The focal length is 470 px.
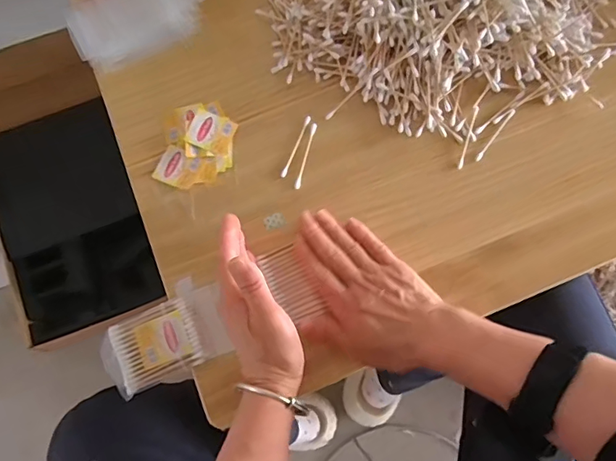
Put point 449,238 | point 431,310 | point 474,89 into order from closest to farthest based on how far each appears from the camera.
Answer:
1. point 431,310
2. point 449,238
3. point 474,89

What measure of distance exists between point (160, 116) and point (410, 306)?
1.079ft

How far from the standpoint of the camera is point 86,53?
0.52m

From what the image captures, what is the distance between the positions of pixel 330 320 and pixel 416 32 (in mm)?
309

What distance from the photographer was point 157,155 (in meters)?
0.49

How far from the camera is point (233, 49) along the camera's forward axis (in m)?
0.53

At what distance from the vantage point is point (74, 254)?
107.4 cm

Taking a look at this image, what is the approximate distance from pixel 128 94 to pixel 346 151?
0.25 meters

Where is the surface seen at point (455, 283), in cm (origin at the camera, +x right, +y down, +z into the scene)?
(14.6, 5.2, 46.4)

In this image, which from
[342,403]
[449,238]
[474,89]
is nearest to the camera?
[449,238]

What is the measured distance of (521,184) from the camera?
48.9cm

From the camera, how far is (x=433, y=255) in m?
0.47

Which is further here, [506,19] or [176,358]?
[506,19]

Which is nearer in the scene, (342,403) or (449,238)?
(449,238)

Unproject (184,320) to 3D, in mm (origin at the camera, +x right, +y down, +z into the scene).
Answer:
(-113, 82, 427)

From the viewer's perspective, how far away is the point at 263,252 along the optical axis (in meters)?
0.46

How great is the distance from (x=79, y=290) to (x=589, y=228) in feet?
3.30

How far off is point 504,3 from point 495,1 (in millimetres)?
10

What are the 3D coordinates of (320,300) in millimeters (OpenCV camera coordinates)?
(11, 64, 430)

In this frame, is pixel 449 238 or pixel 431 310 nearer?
pixel 431 310

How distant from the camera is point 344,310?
414 mm

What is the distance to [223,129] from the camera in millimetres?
496

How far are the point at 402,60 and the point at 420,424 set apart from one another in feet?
2.45
